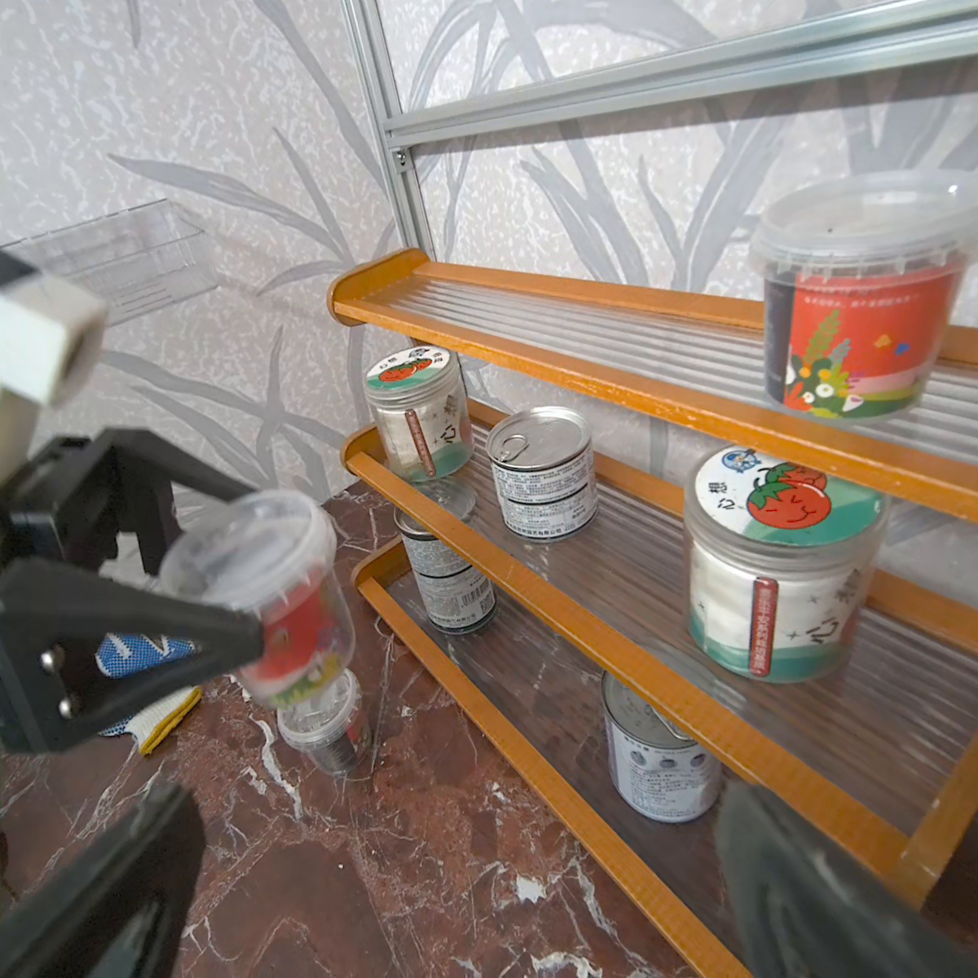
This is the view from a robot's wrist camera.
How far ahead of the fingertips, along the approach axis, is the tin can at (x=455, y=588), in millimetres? approximately 348 millimetres
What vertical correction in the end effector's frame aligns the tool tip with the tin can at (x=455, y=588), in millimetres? down by 208 millimetres
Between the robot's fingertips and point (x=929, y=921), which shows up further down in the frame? point (x=929, y=921)
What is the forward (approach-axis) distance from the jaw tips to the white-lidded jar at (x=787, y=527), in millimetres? approximately 148 millimetres
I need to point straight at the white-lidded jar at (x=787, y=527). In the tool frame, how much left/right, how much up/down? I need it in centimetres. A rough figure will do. right by 14 centimetres, down by 3 centimetres
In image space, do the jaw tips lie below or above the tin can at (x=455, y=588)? below
